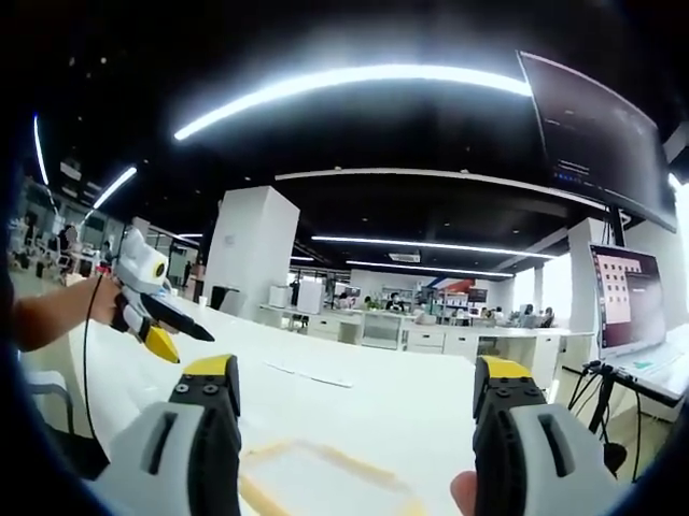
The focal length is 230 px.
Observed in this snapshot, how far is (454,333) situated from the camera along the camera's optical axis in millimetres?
2246

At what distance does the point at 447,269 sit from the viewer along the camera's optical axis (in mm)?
5265

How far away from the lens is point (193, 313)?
3.692 ft

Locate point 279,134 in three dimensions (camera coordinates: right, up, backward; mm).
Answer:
(-964, 1596, -2410)

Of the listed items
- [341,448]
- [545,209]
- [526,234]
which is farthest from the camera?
[526,234]

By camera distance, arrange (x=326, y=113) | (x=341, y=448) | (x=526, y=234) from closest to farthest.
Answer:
(x=341, y=448), (x=326, y=113), (x=526, y=234)

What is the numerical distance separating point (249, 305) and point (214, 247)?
1303 millimetres

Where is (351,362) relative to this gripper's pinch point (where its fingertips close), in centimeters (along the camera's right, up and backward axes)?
(-3.0, -33.4, -69.0)

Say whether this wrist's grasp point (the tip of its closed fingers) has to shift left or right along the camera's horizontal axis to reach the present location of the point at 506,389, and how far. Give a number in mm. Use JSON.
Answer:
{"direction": "right", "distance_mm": 52}

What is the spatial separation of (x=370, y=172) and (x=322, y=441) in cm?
313.5

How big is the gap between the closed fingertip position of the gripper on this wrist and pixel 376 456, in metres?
0.271

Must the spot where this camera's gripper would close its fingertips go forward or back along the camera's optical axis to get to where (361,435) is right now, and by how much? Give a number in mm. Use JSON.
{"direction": "forward", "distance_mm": 183}

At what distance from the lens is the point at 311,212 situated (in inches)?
173.29

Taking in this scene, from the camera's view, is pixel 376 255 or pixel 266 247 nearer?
pixel 266 247

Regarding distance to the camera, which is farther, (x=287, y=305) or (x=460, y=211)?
(x=460, y=211)

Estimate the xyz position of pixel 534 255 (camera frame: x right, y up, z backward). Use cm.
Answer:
(438.5, 16.7, -434.3)

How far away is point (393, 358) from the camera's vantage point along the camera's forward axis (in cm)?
95.0

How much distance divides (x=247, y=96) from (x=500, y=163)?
2.986 meters

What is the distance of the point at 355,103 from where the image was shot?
191.3cm

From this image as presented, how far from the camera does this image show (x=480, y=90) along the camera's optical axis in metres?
1.412

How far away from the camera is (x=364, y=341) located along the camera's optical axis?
235.7 cm

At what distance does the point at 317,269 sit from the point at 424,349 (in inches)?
145.11

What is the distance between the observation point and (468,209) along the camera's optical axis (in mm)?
3458

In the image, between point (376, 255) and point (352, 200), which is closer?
point (352, 200)

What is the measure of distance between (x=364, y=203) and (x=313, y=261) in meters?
2.210

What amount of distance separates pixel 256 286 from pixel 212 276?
2.995 feet

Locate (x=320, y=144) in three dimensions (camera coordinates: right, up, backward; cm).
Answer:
(-45.6, 148.8, -257.8)
